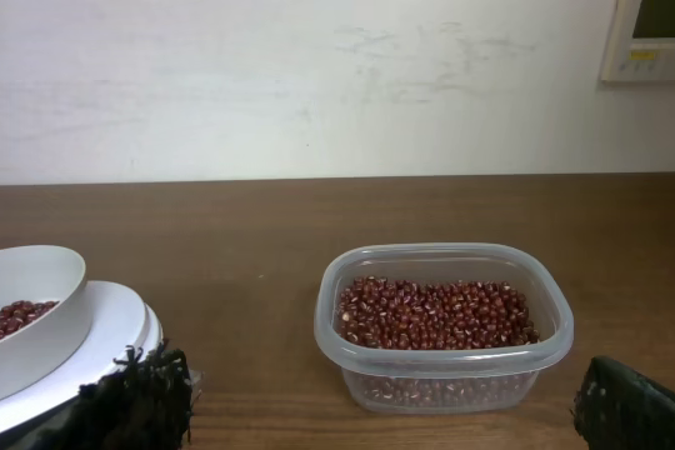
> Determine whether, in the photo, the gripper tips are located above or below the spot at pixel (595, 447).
above
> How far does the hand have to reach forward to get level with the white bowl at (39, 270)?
about 187 millimeters
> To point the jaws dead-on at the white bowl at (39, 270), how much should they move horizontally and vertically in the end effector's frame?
left: 265 millimeters, down: 86 millimeters
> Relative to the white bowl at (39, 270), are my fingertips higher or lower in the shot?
lower
